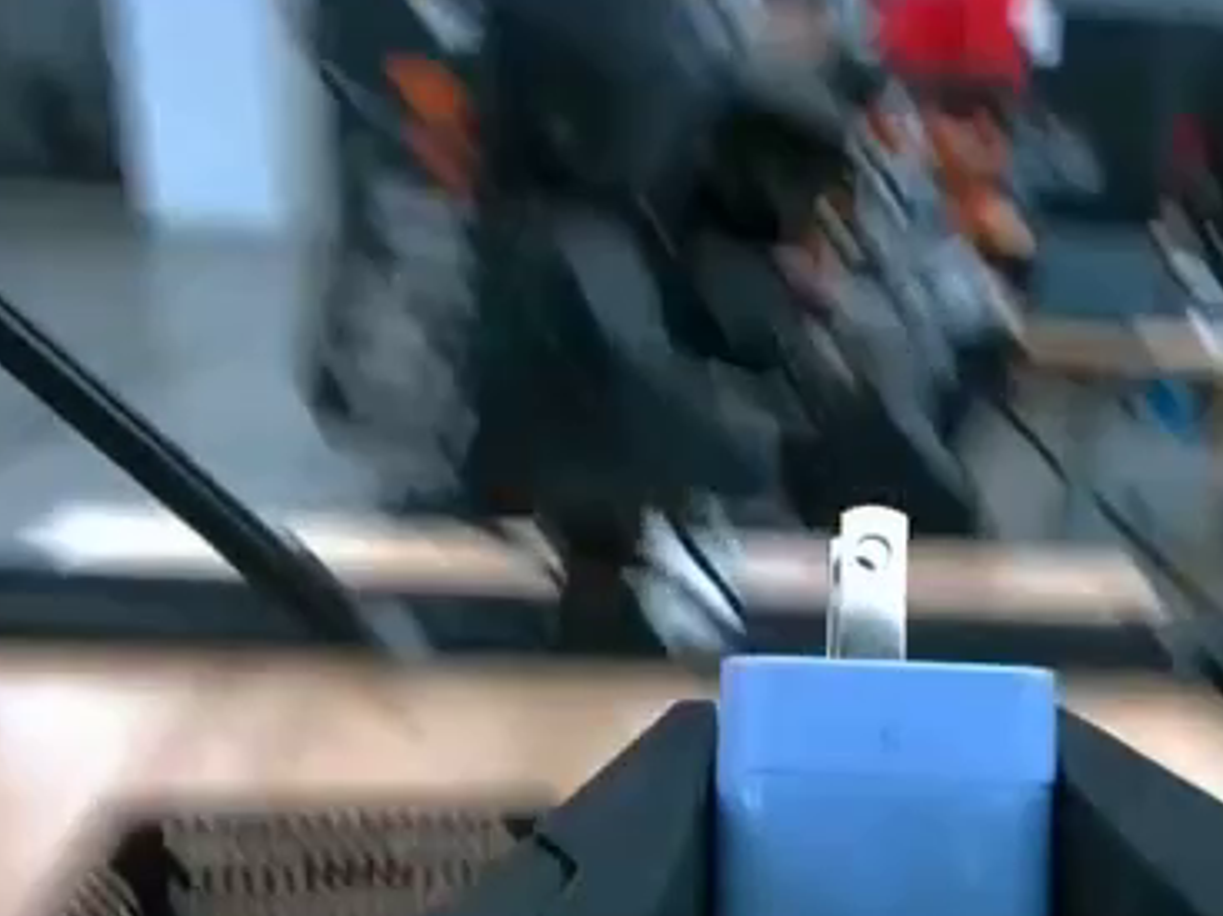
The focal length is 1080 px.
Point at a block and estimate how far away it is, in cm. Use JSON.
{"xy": [881, 871], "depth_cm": 8.5}
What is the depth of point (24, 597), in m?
0.565
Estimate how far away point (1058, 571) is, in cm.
72.7
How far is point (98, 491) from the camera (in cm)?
281.7
